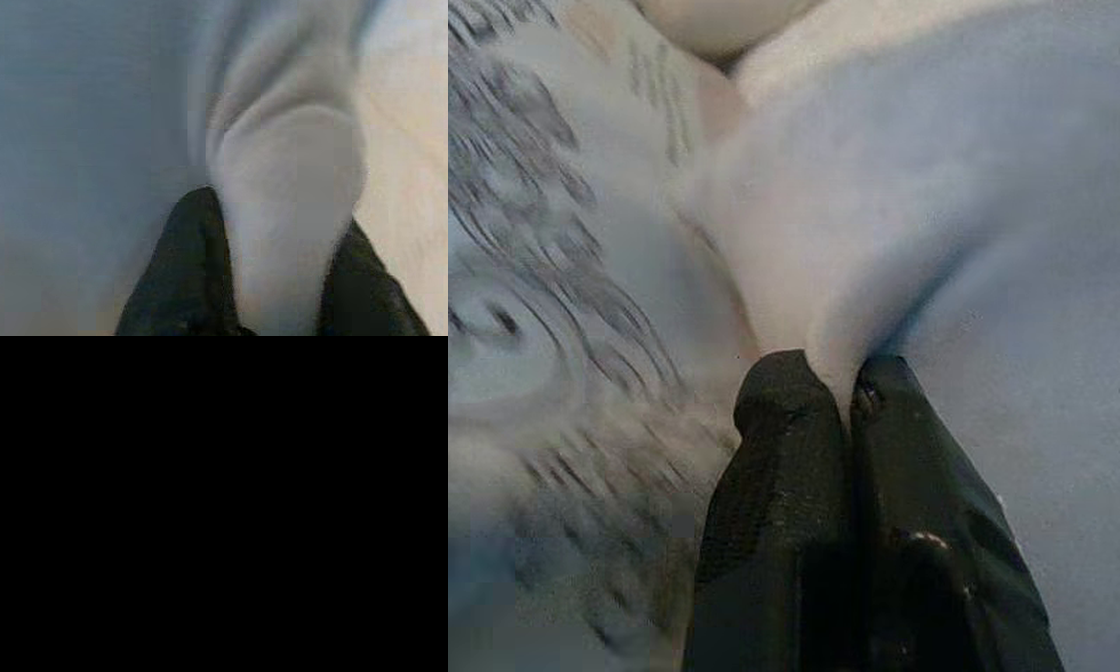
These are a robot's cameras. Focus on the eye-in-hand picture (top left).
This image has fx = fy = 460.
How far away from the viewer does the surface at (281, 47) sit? roughly 89 millimeters
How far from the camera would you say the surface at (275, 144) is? roughly 77 millimeters
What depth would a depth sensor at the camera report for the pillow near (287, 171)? roughly 73 millimeters
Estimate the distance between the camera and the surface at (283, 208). roughly 69 millimeters
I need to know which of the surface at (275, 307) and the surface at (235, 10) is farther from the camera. the surface at (235, 10)
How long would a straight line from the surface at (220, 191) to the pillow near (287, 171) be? roughly 13 millimeters
